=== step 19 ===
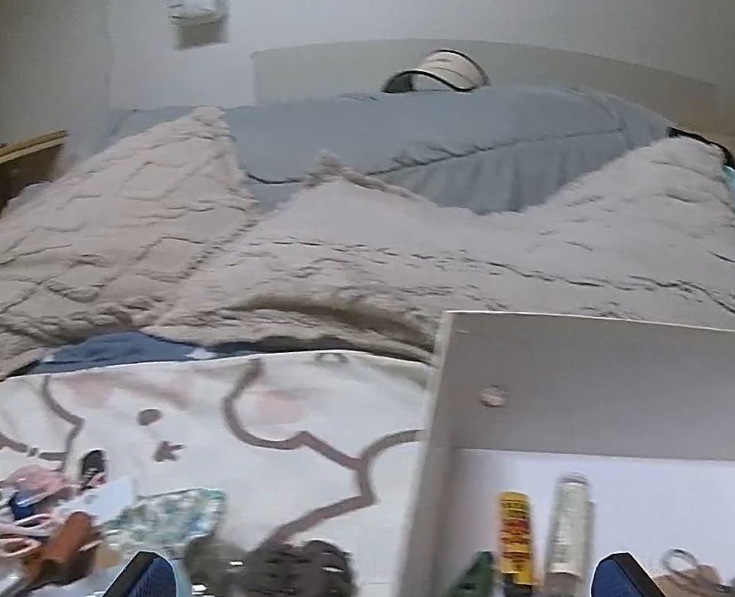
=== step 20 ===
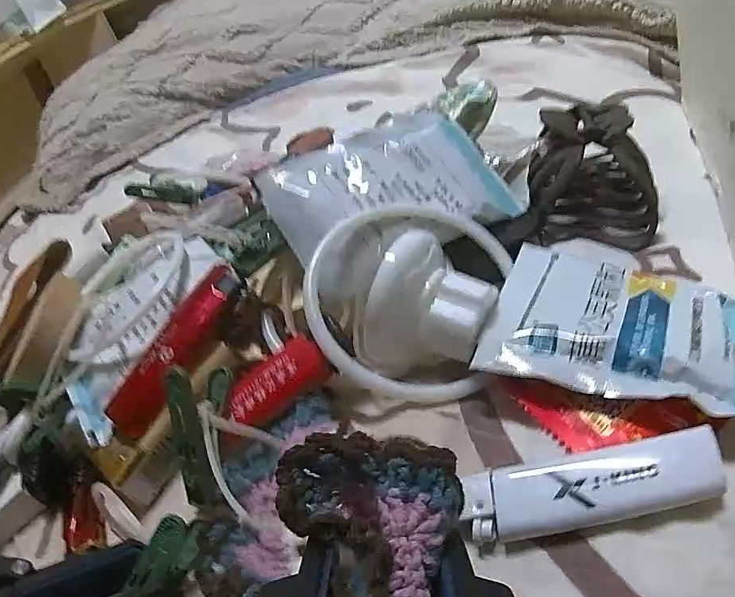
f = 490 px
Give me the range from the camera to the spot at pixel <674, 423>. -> 12.1 centimetres
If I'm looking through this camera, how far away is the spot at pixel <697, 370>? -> 12.1 centimetres
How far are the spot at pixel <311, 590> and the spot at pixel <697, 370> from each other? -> 12.1 centimetres
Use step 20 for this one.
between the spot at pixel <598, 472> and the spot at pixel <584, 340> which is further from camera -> The spot at pixel <584, 340>
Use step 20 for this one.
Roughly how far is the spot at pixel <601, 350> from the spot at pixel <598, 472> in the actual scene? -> 3.9 centimetres
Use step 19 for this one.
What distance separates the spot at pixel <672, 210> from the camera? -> 43.4 centimetres
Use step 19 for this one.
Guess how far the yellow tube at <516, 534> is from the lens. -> 26.4 centimetres
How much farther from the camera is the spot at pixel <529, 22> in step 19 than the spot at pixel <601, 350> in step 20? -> 86.1 centimetres
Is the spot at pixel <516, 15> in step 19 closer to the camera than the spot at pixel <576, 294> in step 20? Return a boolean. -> False
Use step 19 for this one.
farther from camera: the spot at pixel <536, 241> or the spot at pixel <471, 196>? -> The spot at pixel <471, 196>
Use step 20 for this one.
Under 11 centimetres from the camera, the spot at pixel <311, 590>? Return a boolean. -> True
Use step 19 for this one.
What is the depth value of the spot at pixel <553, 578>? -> 21.9 centimetres
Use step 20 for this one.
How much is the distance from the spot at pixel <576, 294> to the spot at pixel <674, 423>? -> 5.5 centimetres
